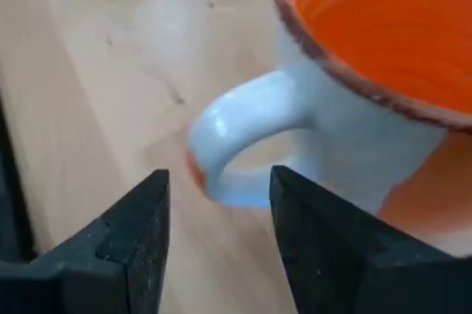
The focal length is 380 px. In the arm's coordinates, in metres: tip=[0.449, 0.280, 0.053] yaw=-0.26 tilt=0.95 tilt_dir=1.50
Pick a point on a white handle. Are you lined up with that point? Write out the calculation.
White handle: at (257, 111)
Spot straight below the gripper: (222, 185)
Error right in the picture ≈ 0.013 m
Error up in the picture ≈ 0.006 m
Picture right, in the arm's axes = (cos(yaw), sin(yaw)) = (cos(-0.26), sin(-0.26)) = (0.966, -0.257)
Picture up, in the arm's axes = (-sin(yaw), cos(yaw)) = (0.257, 0.966)
Move = error right × picture right + error up × picture up = 0.013 × (0.966, -0.257) + 0.006 × (0.257, 0.966) = (0.014, 0.002) m
Target = tip + move = (0.449, 0.280) + (0.014, 0.002) = (0.463, 0.282) m
Length of the move = √(0.014² + 0.002²) = 0.014 m
Lined up (within 0.02 m)? 0.014 < 0.02, so yes
